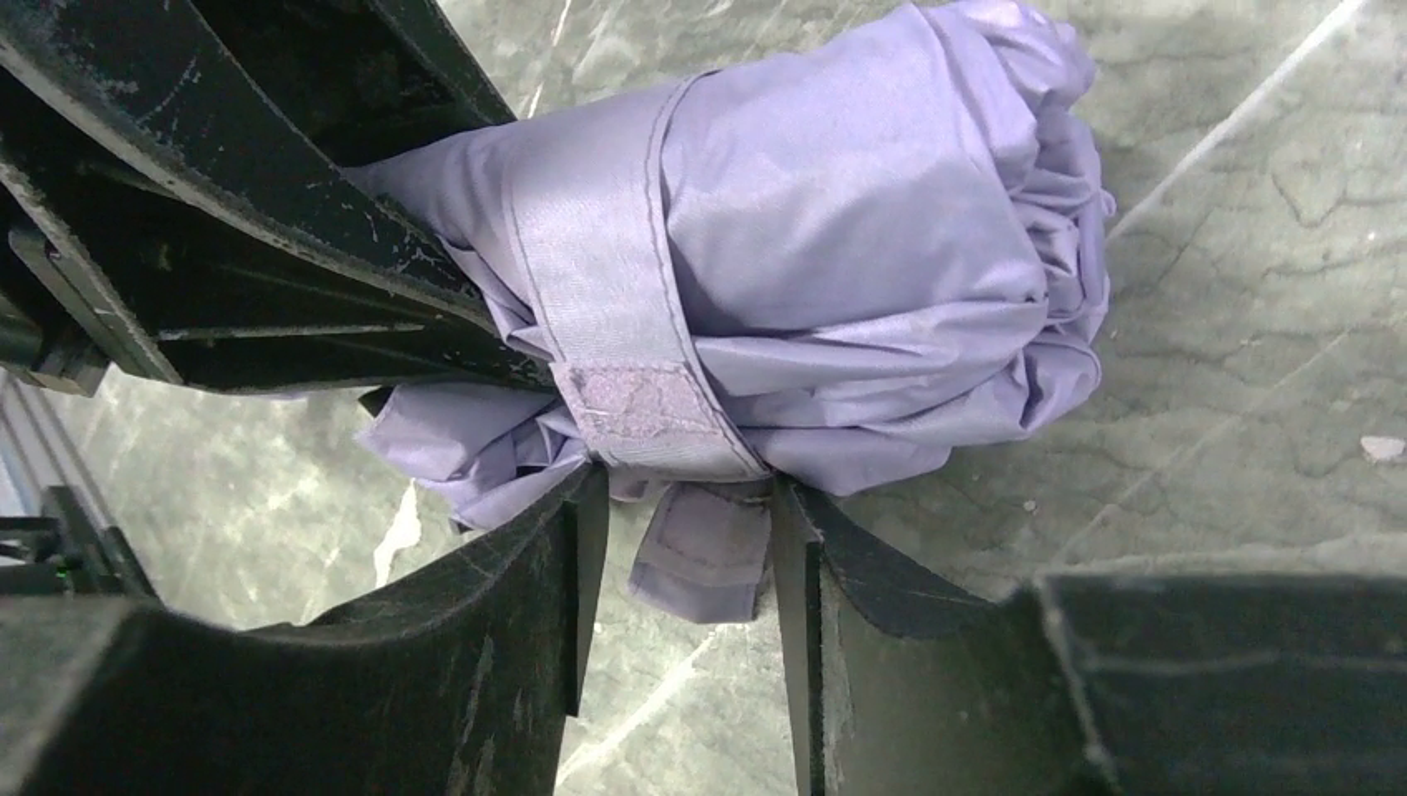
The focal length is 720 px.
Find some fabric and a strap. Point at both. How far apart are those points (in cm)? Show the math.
Fabric: pixel (886, 206), depth ≈ 8.8 cm
Strap: pixel (583, 191), depth ≈ 10.7 cm
Offset across the image ≈ 4.1 cm
Depth offset = 10.7 − 8.8 = 1.9 cm
Distance = √(offset across the image² + depth offset²) = √(4.1² + 1.9²) = 4.5 cm
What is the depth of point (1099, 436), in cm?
12.1
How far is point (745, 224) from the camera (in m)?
0.097
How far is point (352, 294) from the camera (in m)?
0.131
